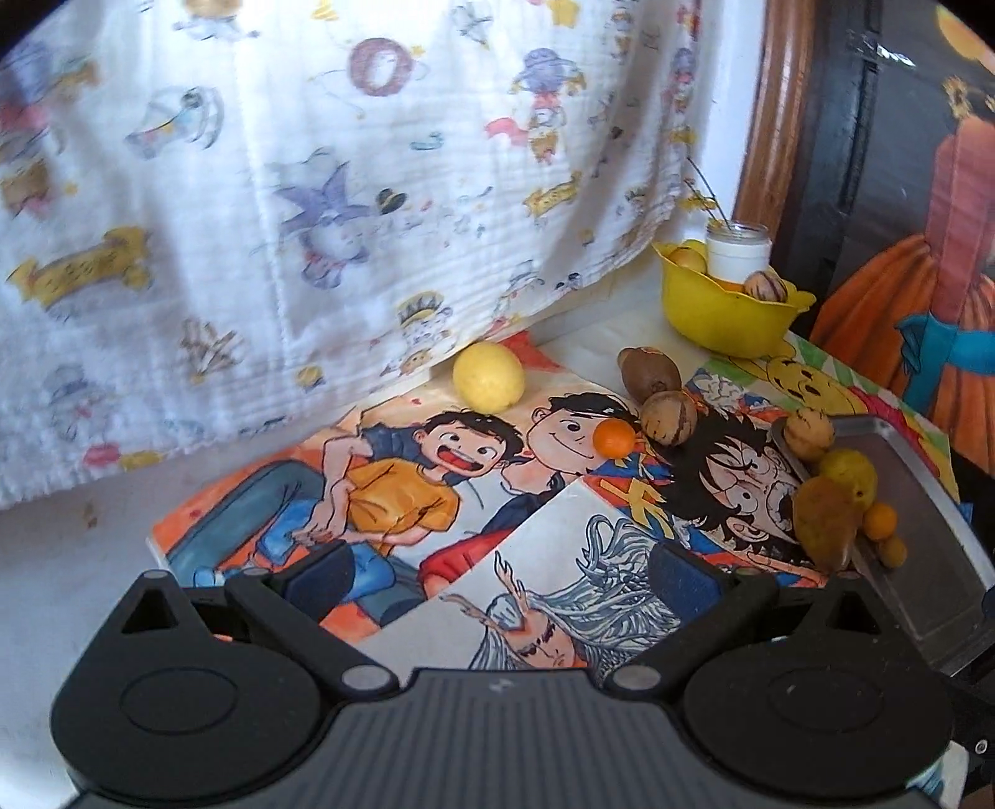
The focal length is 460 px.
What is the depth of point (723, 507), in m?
0.321
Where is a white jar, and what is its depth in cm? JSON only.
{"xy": [737, 245], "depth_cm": 44.5}
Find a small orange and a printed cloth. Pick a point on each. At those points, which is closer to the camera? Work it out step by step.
Small orange: at (613, 436), depth ≈ 34.2 cm
Printed cloth: at (260, 211), depth ≈ 17.8 cm
Comparison: 17.8 < 34.2
Answer: printed cloth
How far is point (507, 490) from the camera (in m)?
0.314
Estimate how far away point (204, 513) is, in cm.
24.6
